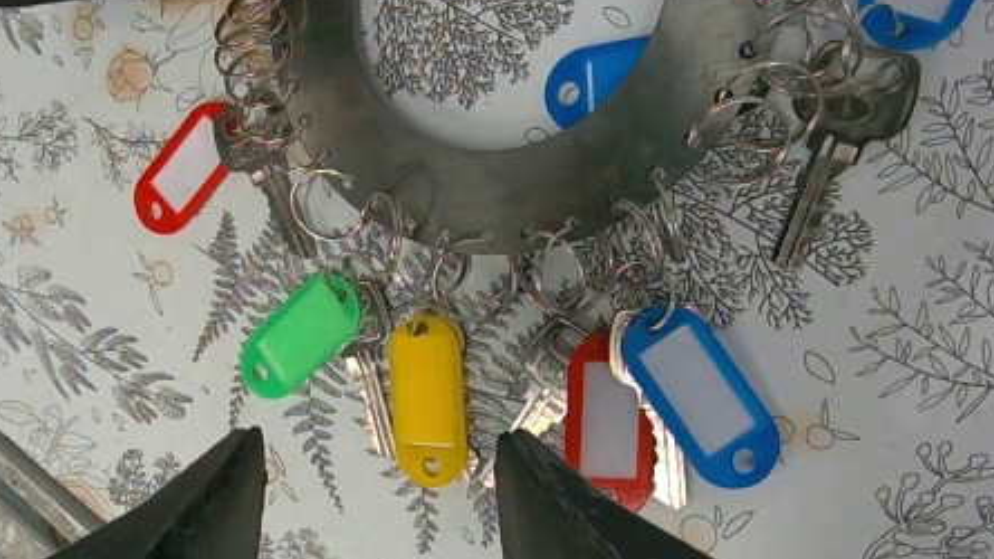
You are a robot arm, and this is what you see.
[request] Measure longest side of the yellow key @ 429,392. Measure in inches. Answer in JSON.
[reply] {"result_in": 1.9}
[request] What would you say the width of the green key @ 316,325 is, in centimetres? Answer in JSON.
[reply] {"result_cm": 2.2}
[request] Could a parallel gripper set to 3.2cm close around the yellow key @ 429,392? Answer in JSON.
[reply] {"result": true}
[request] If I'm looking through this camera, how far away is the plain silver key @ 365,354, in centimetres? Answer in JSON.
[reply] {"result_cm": 25.7}
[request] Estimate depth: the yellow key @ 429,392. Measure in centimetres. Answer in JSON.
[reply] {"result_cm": 24.4}
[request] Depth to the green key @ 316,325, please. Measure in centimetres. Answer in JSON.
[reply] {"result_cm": 25.8}
